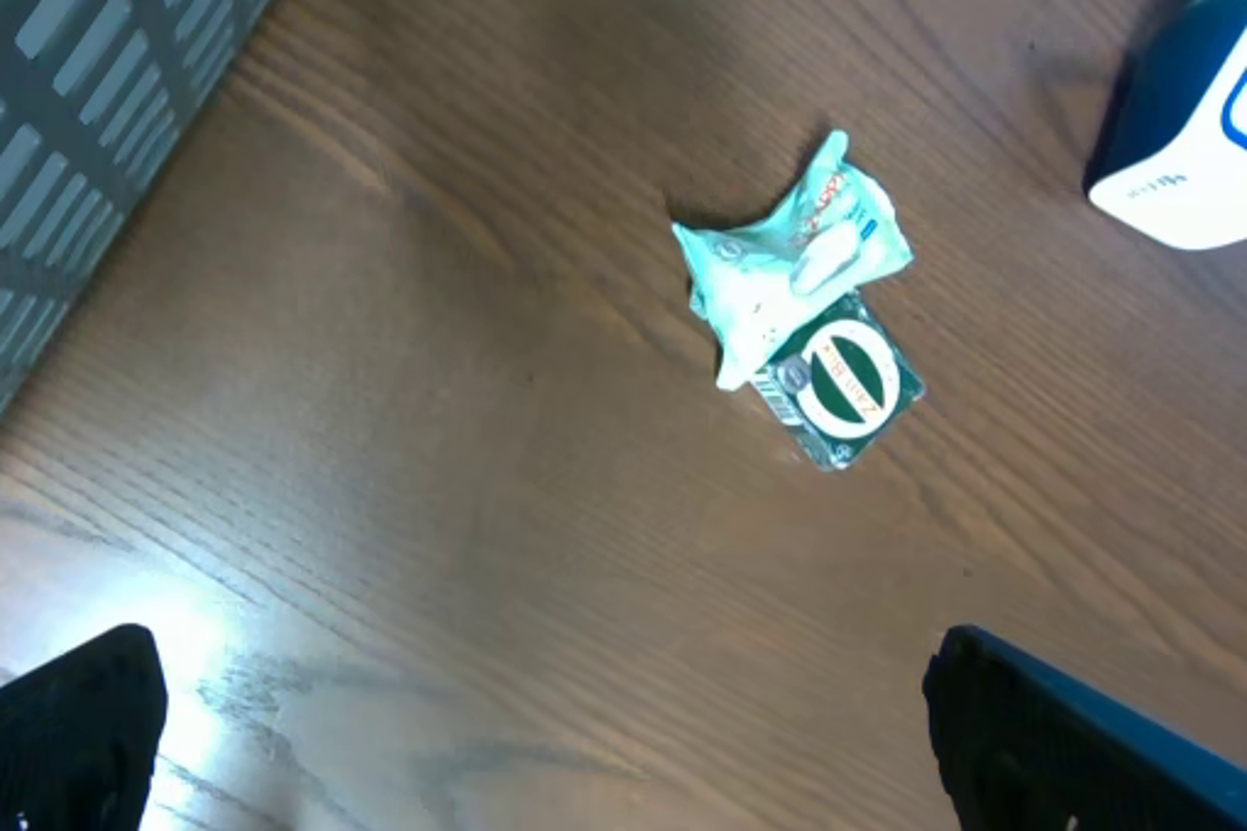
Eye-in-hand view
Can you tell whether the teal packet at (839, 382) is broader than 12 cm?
no
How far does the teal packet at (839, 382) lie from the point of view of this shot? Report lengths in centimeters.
37.6
